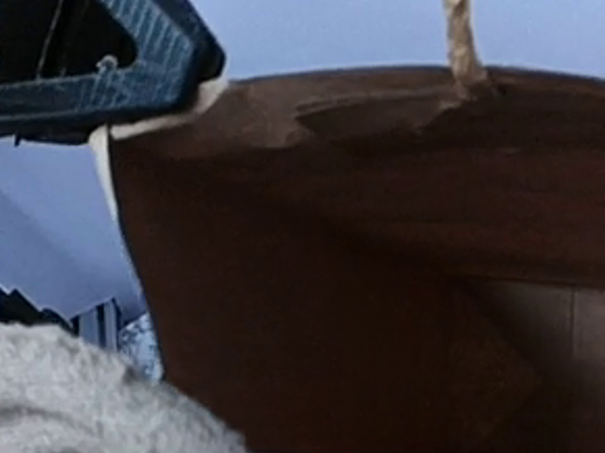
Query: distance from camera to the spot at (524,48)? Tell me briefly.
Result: Estimated at 73.0 cm.
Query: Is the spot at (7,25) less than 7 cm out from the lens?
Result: No
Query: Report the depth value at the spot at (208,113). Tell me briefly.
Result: About 14.7 cm.
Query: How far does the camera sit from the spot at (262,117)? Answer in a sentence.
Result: I'd estimate 14.8 cm.
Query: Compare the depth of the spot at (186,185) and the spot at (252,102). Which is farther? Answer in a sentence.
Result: The spot at (186,185), it's more distant.
